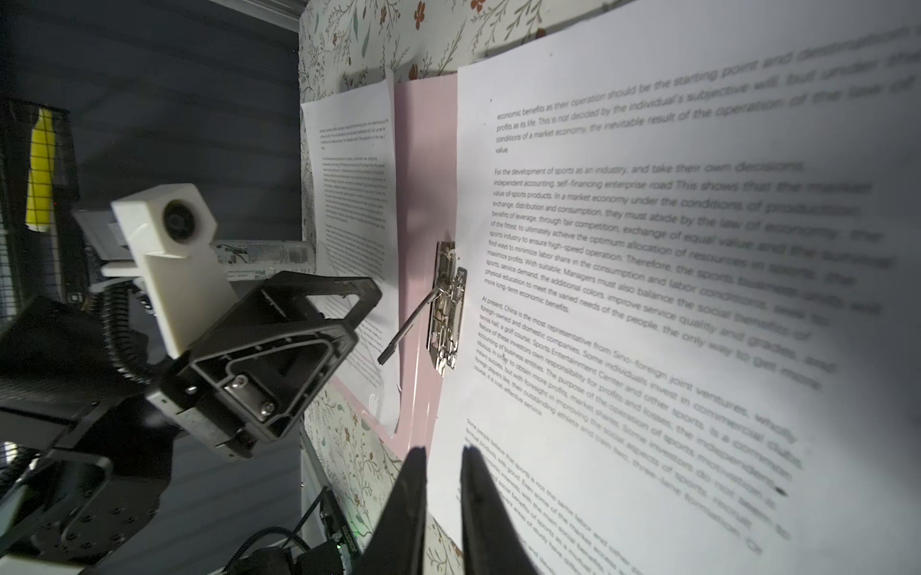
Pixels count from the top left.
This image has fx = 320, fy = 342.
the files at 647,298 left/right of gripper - right
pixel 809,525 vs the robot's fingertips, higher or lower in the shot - lower
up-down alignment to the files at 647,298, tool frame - up: 0.025 metres
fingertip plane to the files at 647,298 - 0.046 metres
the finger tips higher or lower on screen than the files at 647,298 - lower
